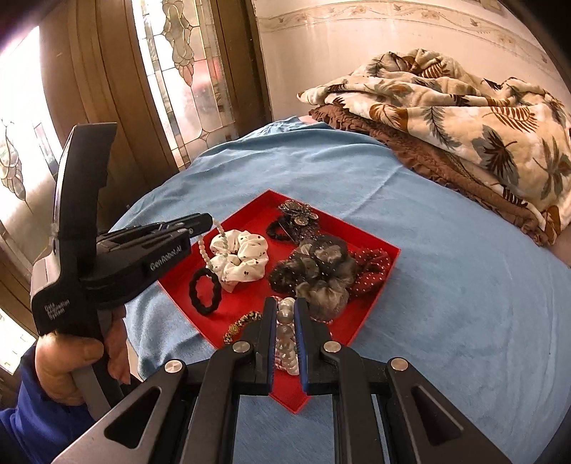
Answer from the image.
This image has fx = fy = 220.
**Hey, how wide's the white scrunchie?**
3.2 inches

